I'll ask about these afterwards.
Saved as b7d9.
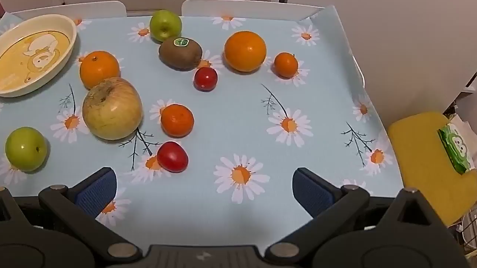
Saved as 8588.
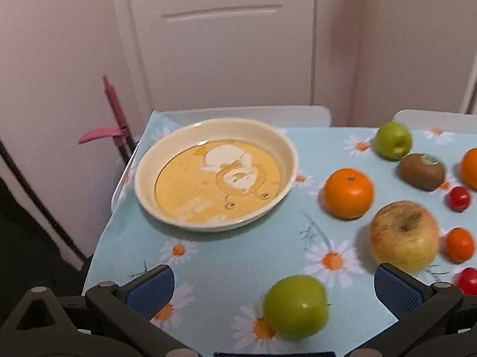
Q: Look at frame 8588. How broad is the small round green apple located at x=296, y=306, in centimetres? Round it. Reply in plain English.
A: Best guess: 5 cm.
